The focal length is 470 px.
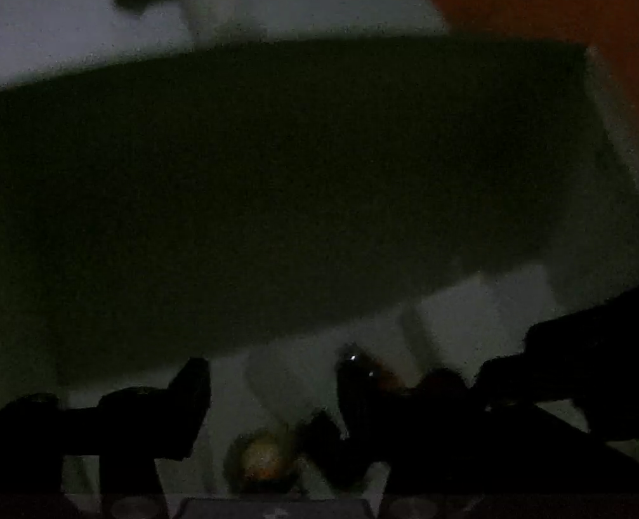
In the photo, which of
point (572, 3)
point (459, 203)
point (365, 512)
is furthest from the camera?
point (572, 3)

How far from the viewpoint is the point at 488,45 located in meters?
0.23

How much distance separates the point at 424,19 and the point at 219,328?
308 mm

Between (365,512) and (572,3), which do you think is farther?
(572,3)

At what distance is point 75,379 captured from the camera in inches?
8.99

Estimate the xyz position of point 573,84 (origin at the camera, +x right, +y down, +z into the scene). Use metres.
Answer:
(0.169, -0.114, 0.264)

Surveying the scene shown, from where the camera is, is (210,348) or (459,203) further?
(459,203)

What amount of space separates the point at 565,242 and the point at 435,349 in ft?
0.43

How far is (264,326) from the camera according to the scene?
271mm

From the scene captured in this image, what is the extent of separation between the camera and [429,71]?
23.3 cm

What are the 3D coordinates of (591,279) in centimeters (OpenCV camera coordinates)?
(19.5, 1.4, 29.9)

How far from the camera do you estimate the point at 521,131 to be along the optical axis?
30.0 centimetres

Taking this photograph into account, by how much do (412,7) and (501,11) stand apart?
0.17 meters

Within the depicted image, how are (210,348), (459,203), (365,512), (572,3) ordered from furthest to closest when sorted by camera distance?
(572,3), (459,203), (210,348), (365,512)

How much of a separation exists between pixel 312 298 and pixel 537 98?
198 millimetres

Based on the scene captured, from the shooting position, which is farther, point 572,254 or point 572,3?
point 572,3

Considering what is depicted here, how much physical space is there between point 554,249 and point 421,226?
4.20 inches

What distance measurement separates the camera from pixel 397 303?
0.979 feet

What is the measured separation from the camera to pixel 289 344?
27.1 cm

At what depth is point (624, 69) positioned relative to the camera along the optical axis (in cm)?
50.6

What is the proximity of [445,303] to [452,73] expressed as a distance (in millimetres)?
140

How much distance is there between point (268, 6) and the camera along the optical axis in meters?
0.33

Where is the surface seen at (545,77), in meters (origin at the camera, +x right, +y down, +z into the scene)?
(0.147, -0.115, 0.264)
